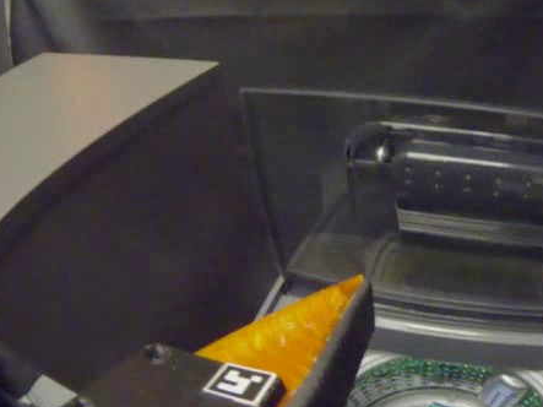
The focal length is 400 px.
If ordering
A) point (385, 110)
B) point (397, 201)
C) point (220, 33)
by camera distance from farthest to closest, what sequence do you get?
point (220, 33) > point (397, 201) > point (385, 110)

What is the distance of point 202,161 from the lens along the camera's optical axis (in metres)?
0.354

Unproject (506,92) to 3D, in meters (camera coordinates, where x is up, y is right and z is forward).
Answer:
(0.209, 0.379, 0.537)

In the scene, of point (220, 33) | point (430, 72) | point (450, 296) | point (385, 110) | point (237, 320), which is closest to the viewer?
point (385, 110)

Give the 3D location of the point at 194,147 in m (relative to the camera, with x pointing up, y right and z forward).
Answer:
(0.050, -0.070, 0.339)

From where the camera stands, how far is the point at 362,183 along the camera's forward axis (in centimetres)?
27.7

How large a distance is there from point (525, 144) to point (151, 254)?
293 millimetres

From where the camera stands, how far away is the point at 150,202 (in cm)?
30.4

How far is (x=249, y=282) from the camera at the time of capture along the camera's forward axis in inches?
17.89

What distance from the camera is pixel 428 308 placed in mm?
321

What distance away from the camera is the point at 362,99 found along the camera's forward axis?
0.232 m

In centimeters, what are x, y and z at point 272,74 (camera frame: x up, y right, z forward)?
(26.0, -0.9, 69.2)

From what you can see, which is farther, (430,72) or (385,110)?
(430,72)

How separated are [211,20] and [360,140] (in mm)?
543

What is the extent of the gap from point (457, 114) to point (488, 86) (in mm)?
443

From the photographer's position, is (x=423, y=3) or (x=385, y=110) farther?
(x=423, y=3)

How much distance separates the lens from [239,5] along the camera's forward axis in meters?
0.608

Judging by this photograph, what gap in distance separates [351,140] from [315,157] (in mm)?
36

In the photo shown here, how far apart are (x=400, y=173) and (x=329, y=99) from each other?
7.2cm

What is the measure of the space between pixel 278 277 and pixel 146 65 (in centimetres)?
26.9

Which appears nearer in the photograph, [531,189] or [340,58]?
[531,189]

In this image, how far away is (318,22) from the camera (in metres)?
0.578

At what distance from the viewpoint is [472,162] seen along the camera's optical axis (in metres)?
0.210
